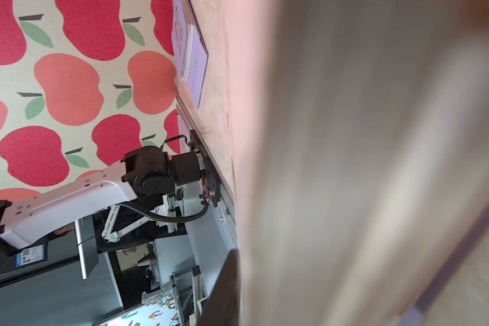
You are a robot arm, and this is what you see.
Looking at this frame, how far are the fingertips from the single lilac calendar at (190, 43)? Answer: roughly 0.435 meters
